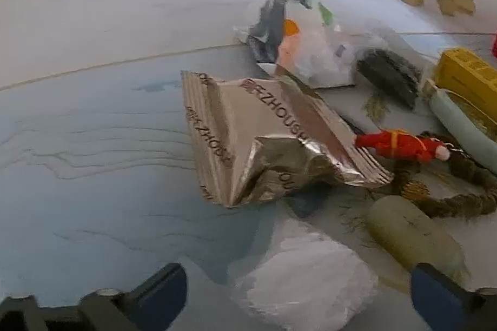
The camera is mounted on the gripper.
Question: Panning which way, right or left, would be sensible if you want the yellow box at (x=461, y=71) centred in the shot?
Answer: right

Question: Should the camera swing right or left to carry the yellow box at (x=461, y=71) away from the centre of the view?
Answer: left

